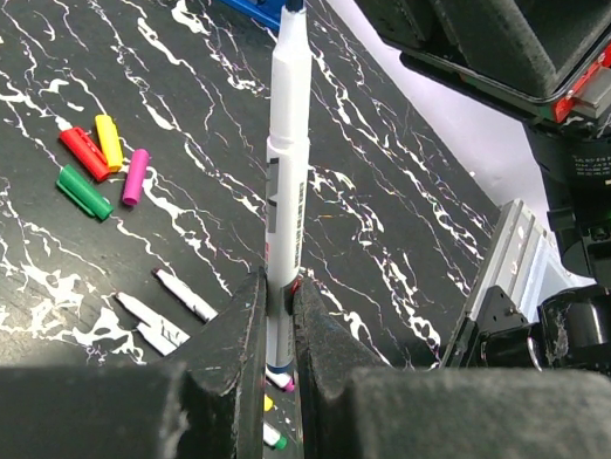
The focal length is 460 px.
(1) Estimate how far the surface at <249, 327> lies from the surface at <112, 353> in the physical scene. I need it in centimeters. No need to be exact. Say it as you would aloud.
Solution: Twenty-one centimetres.
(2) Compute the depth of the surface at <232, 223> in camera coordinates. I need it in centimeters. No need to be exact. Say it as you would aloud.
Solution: Thirty-seven centimetres.
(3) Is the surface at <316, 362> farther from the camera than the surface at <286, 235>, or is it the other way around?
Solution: The surface at <286, 235>.
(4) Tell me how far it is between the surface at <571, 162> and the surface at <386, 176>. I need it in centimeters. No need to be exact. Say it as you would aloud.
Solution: Thirty-three centimetres.
